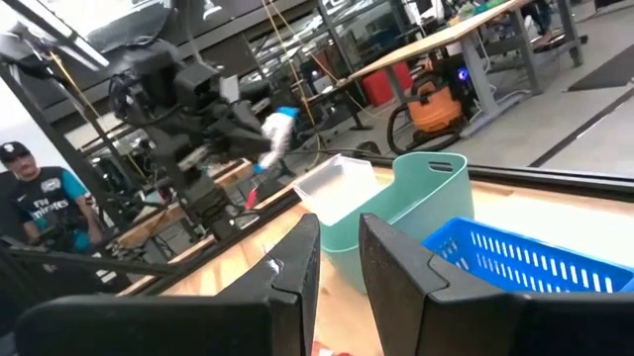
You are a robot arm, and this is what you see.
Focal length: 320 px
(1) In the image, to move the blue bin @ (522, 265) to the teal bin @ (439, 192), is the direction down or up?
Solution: up
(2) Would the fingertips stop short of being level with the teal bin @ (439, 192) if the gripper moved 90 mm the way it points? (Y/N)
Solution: Y
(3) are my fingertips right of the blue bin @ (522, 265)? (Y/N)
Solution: N
